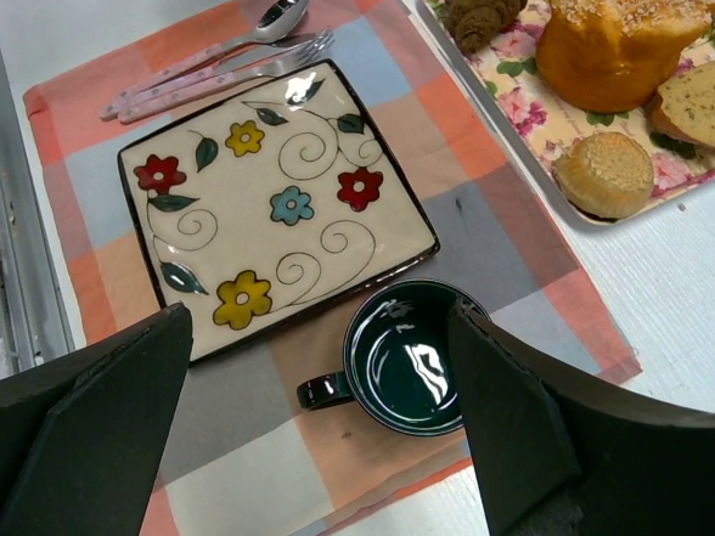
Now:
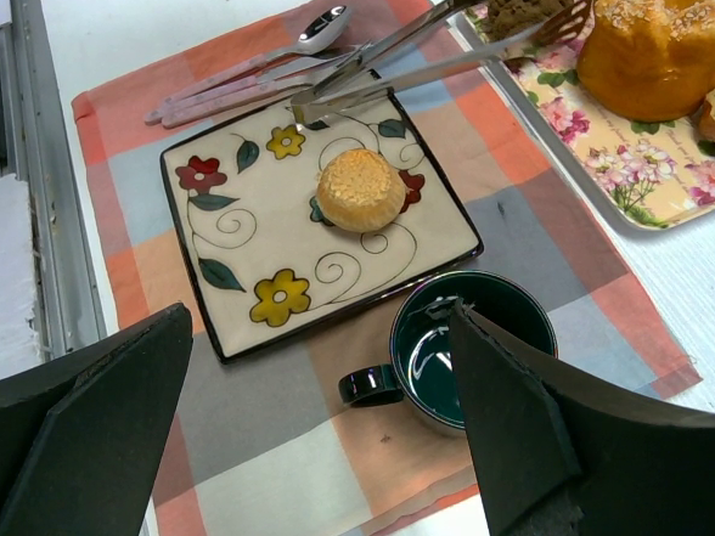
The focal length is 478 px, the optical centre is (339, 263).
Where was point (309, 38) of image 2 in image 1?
[267, 25]
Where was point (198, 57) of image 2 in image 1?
[153, 47]
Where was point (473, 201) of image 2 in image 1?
[431, 197]
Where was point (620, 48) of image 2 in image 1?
[575, 41]
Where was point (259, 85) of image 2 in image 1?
[216, 77]
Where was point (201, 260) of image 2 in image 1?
[162, 263]
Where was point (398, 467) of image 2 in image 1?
[358, 461]
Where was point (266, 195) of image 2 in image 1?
[226, 194]
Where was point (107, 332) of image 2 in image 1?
[73, 336]
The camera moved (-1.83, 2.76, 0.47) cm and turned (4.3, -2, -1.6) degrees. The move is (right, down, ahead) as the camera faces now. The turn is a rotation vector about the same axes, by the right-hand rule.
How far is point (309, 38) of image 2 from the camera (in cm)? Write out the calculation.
Match in image 1: (267, 25)
Lens distortion: small
Corrected for the turn = (267, 25) rotated by (-4.3, 2, 1.6) degrees = (292, 68)
Shift in y = 68 − 38 = 30 px
Pixels from centre = 68 − 263 = -195 px
Depth = (focal length × move down − pixels from centre × move ahead) / shift = (478 × 2.76 − (-195) × 0.47) / 30 = (1319.28 − (-91.65)) / 30 = 1410.93 / 30 = 47.0 cm
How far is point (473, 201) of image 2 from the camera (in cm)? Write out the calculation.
Match in image 1: (431, 197)
Lens distortion: small
Corrected for the turn = (431, 197) rotated by (-4.3, 2, 1.6) degrees = (449, 236)
Shift in y = 236 − 201 = 35 px
Pixels from centre = 236 − 263 = -27 px
Depth = (focal length × move down − pixels from centre × move ahead) / shift = (478 × 2.76 − (-27) × 0.47) / 35 = (1319.28 − (-12.69)) / 35 = 1331.97 / 35 = 38.1 cm
